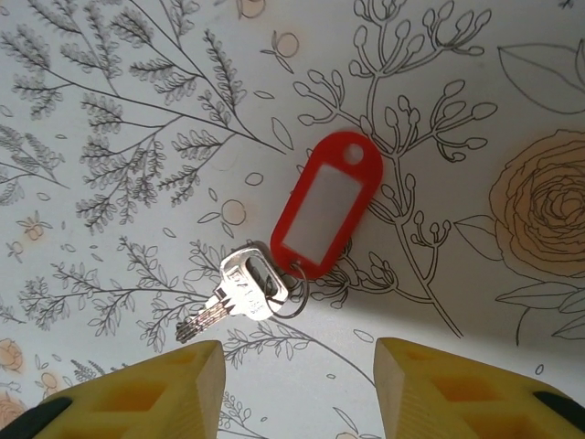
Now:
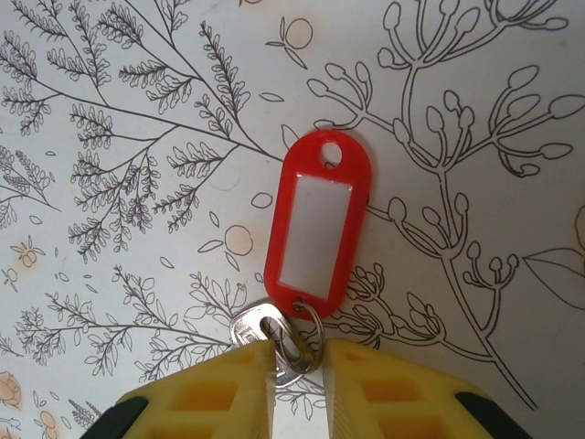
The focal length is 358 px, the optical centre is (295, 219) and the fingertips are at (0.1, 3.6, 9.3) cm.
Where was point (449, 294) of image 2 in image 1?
[400, 251]
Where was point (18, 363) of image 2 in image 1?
[20, 330]
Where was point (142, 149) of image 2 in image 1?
[149, 134]
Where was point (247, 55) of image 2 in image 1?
[244, 59]
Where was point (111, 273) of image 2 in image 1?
[116, 243]
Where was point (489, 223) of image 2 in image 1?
[430, 197]
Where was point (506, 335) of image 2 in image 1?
[441, 282]
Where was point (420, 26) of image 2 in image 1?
[381, 45]
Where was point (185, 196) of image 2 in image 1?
[187, 175]
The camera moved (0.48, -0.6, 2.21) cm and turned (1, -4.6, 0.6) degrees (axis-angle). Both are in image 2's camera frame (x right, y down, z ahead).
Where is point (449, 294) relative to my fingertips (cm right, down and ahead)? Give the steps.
Same point in image 1: (400, 251)
Lens distortion: small
Corrected for the turn = (400, 251) rotated by (-1, 4.6, -0.6) degrees = (433, 257)
Disparity in y = 257 − 294 = -37 px
Pixels from centre = 257 − 219 = 38 px
Depth = (focal length × move down − pixels from centre × move ahead) / disparity = (358 × (-0.6) − 38 × 2.21) / (-37) = (-214.8 − 83.98) / (-37) = -298.78 / (-37) = 8.1 cm
Right of the camera = (x − centre x) × depth / focal length = (449 − 295) × 8.1 / 358 = 3.5 cm
Down from the camera = (y − centre y) × depth / focal length = (294 − 219) × 8.1 / 358 = 1.7 cm
Offset = (right, down, depth) − fingertips = (3.5, 1.7, 8.1) − (0.1, 3.6, 9.3) = (3.4, -1.9, -1.2) cm
Between the fingers? no
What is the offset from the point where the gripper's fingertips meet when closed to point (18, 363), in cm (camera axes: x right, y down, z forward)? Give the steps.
Same point in image 1: (20, 330)
Lens distortion: small
Corrected for the turn = (20, 330) rotated by (-1, 4.6, -0.6) degrees = (63, 333)
Disparity in x = 63 − 18 = 45 px
Pixels from centre = 63 − 295 = -232 px
Depth = (focal length × move right − pixels from centre × move ahead) / disparity = (358 × 0.48 − (-232) × 2.21) / 45 = (171.84 − (-512.72)) / 45 = 684.56 / 45 = 15.2 cm
Right of the camera ≈ -11.9 cm
Down from the camera ≈ 6.2 cm
Offset = (right, down, depth) − fingertips = (-11.9, 6.2, 15.2) − (0.1, 3.6, 9.3) = (-12.0, 2.6, 5.9) cm
Between the fingers? no
